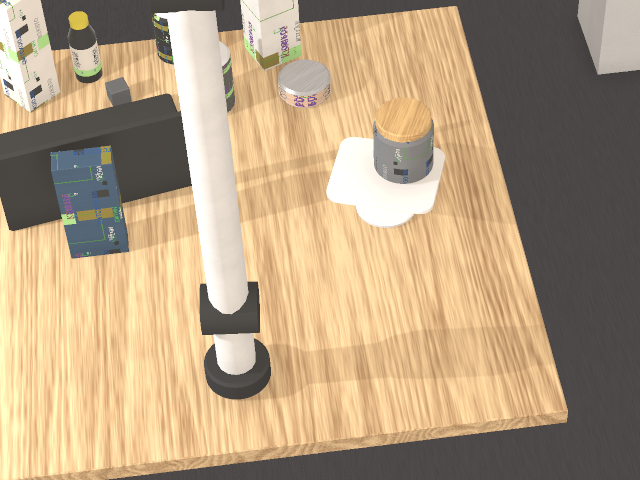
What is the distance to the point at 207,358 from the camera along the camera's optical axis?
225.4 centimetres

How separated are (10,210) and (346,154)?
50.6 cm

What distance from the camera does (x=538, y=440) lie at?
3.078 meters

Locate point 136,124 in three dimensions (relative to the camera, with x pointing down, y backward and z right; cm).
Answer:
(-16.5, -234.2, -26.2)

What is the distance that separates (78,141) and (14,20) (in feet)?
0.963

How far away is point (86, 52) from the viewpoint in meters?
2.638

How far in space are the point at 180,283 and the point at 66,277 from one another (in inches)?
6.70

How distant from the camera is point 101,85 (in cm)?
268.2

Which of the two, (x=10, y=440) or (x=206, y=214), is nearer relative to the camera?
(x=206, y=214)

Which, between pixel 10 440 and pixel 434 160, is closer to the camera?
pixel 10 440

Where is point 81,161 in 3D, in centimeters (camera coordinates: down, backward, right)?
(-11.0, -230.1, -33.5)

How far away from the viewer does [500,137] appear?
11.858ft

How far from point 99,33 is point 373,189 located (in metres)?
1.666

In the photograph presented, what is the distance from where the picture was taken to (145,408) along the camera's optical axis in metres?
2.245

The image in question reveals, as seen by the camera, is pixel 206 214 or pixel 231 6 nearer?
pixel 206 214

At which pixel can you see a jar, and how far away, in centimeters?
(403, 140), 233.8 centimeters

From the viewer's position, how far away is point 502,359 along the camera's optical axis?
227.7 cm

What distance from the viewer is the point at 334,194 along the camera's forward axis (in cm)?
240.0

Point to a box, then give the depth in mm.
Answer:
(90, 201), 2347 mm
